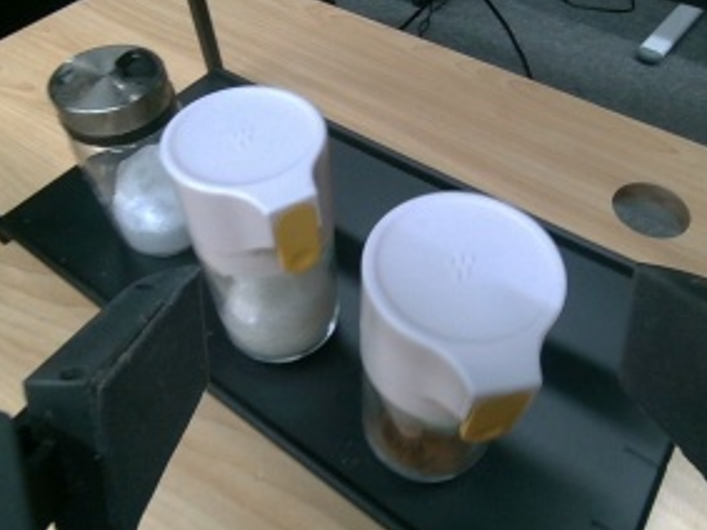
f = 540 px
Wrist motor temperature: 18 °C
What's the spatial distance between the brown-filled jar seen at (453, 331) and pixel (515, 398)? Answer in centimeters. ~2.3 cm
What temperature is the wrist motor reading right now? 18 °C
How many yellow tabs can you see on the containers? There are two yellow tabs.
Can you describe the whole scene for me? A black tray or low rack sits on a light wood-grain table and holds three see-through containers, two with white lids and yellow tabs and one with a metallic lid. Two of them hold something white, and the other holds something brown. Dark gripper fingers reach in from both sides, and cables lie on a grey floor in the background.
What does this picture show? Three lidded clear containers stand on a black tray on a wooden table, with dark gripper fingers at the edges of the view.
